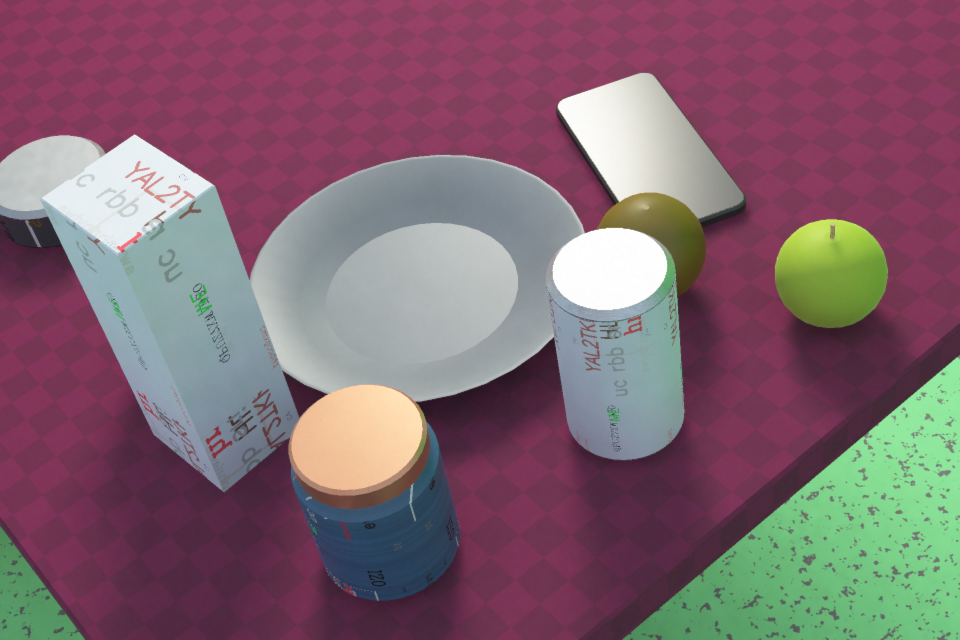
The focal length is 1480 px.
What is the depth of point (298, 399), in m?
0.883
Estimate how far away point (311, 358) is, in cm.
88.5
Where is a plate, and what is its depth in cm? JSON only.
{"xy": [414, 276], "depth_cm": 93.5}
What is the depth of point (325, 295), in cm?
93.4
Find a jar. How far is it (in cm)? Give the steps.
Pixel: (374, 492)
Edges: (340, 389), (409, 595)
Size in the image = √((409 - 340)² + (595 - 389)²) = 217 px
Actual size ≈ 11.4 cm
Depth = focal length · actual size / size in the image = 1480 · 11.4 / 217 = 77.8 cm
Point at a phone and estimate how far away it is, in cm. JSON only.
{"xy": [648, 147], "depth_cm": 98.0}
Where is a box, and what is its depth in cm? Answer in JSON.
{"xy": [176, 307], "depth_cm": 74.8}
